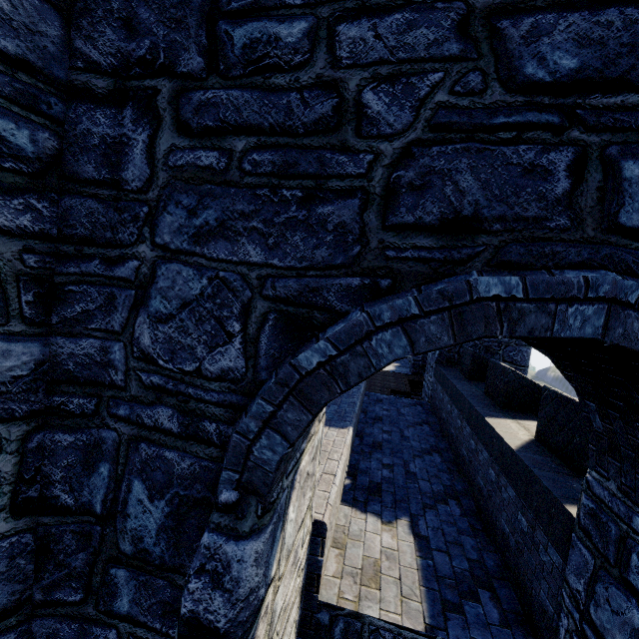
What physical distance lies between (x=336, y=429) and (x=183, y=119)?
605 cm

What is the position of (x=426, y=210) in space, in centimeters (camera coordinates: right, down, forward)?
(55, -56, 163)

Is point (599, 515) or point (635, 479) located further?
point (599, 515)

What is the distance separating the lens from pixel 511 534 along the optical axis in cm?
481

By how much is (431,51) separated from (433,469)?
317 inches

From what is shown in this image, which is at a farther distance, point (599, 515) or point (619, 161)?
point (599, 515)

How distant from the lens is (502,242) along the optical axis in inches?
61.4

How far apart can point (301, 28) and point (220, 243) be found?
123 cm

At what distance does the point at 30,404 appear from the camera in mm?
1950

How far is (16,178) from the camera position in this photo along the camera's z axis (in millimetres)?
1767

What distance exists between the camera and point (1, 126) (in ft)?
5.55

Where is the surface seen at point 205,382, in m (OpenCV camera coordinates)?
(-0.69, 0.38, 1.92)

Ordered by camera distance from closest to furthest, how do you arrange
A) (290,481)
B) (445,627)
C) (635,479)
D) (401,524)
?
(290,481) < (635,479) < (445,627) < (401,524)

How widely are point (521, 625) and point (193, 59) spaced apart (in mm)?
6558

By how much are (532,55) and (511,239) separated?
33.9 inches

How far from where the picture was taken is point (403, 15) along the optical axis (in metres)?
1.61

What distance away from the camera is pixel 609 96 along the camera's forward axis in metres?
1.45

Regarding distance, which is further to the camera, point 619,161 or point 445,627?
point 445,627

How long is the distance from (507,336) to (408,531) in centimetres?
525

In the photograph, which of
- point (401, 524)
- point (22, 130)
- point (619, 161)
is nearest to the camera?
point (619, 161)

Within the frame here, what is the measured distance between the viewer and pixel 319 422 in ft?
10.9

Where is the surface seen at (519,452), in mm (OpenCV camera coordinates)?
(3138, 2089, 5008)

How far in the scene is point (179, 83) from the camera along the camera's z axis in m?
1.87
